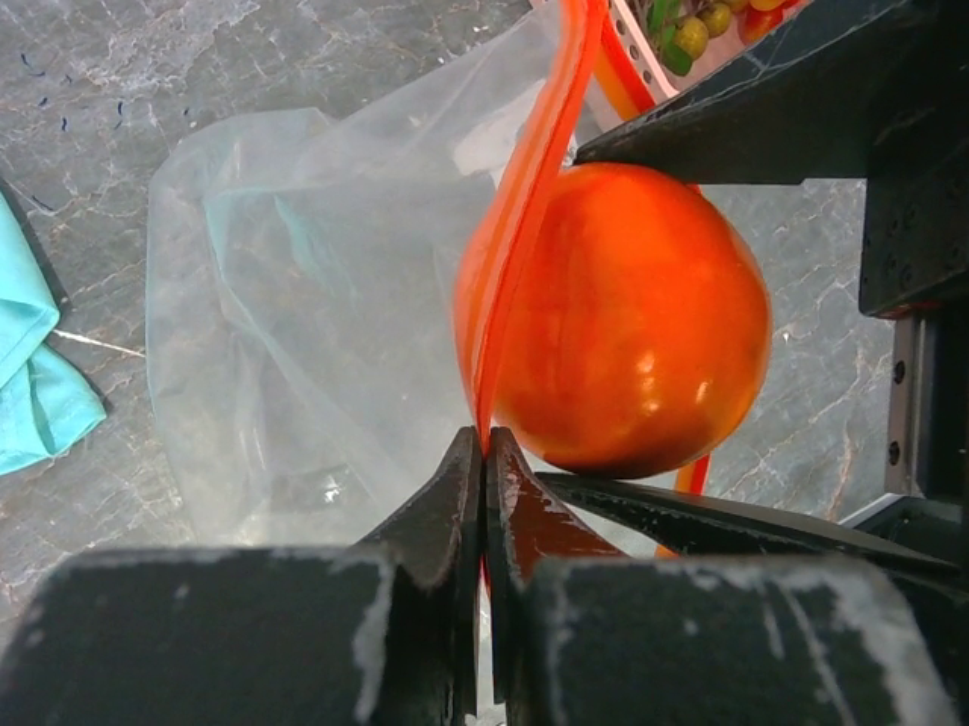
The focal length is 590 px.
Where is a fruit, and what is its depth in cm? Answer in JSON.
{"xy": [638, 333], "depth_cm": 13.0}
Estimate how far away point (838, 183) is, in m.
0.446
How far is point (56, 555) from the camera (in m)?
0.302
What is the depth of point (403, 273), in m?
0.352
